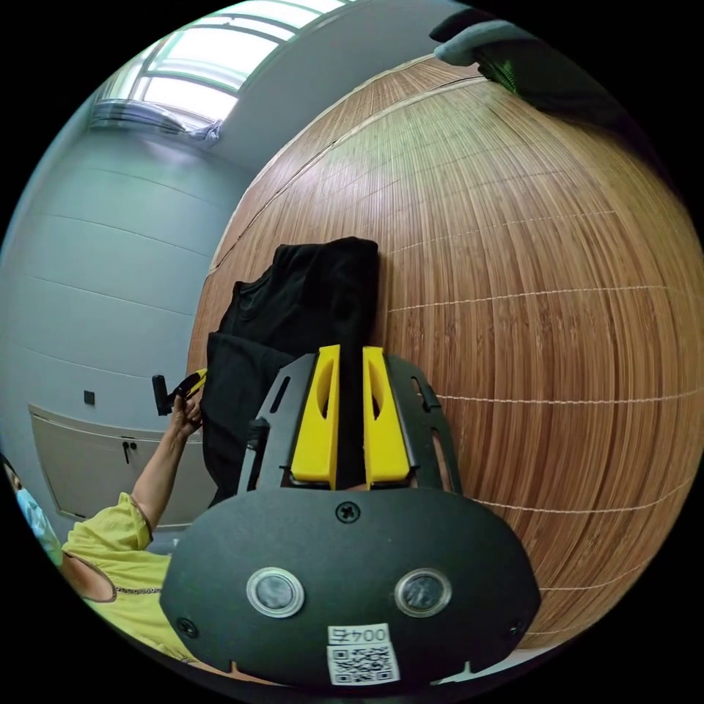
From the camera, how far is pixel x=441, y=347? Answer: 148 mm.
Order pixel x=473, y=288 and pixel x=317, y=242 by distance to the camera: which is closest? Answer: Pixel x=473, y=288.
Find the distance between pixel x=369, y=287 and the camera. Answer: 196 mm.
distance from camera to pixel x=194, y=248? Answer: 1503 mm.
